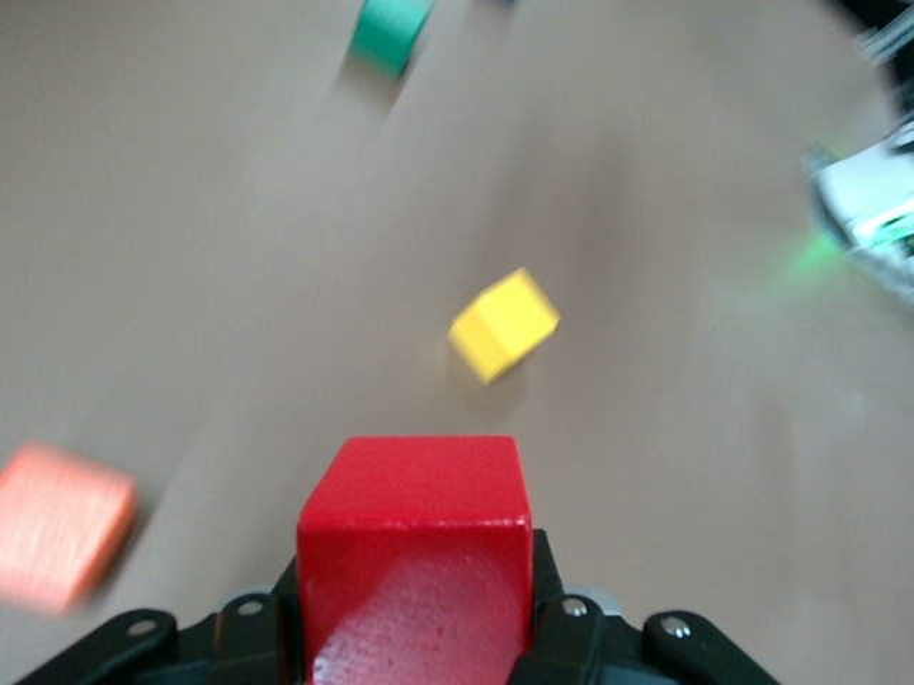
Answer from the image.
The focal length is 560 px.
Q1. Would moving the red block at pixel column 413, row 528 leftward in the camera view bring it horizontally closer to the orange cube at pixel column 59, row 523?
A1. Yes

Q2. If the camera were centred on the red block at pixel column 413, row 528 and should pan to centre the orange cube at pixel column 59, row 523, which pan direction would be an error, right or left?
A2. Right

Q3. Does `assert z(the yellow cube at pixel column 503, row 324) <= z(the orange cube at pixel column 59, row 523)` pass, with z the distance along the camera's optical axis?
A3. No

Q4. If a depth cutoff kept only the closer of the yellow cube at pixel column 503, row 324 and the red block at pixel column 413, row 528, would the yellow cube at pixel column 503, row 324 be cut out?
A4. Yes

Q5. If you slide a sheet of paper up over the printed photo from its bottom edge, which of the red block at pixel column 413, row 528 or the yellow cube at pixel column 503, row 324 gets hidden first?
A5. The red block

